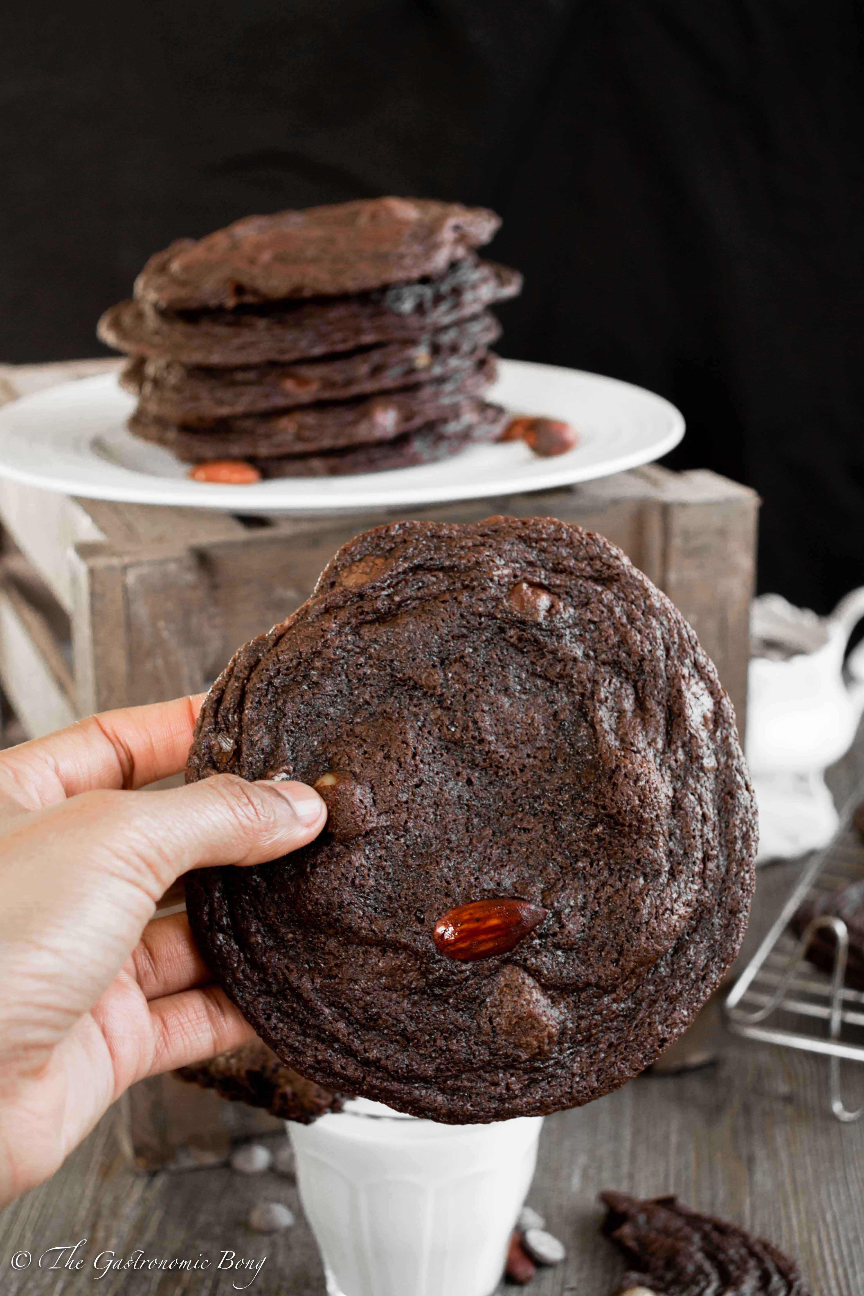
- The loose almond located at (485,928): how wide (inches)?
- 0.5 inches
- Let me know the depth of the stack of chocolate cookies located at (320,338).
a) 14.3 inches b) 31.0 inches c) 21.0 inches
- c)
- Could a parallel gripper set to 6 inches close around the large chocolate cookie located at (482,823)?
a) No b) Yes
- b)
- Measure the loose almond located at (485,928) for me, longest side.
a) 0.9 inches b) 1.4 inches
- a)
- What distance separates the loose almond located at (485,928) from the camera?
a) 45.1 inches b) 31.7 inches c) 22.3 inches d) 15.7 inches
- d)
- I'd like the real length of the stack of chocolate cookies located at (320,338), please.
a) 9.7 inches b) 0.9 inches c) 2.0 inches d) 4.4 inches
- d)
